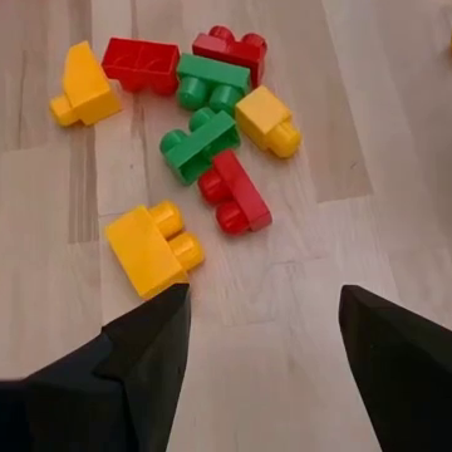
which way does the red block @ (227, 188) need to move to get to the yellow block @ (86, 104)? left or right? left
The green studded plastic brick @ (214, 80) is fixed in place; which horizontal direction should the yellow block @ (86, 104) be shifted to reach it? right
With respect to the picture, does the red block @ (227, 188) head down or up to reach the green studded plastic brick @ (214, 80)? up
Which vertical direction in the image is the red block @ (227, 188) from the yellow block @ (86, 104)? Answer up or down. down
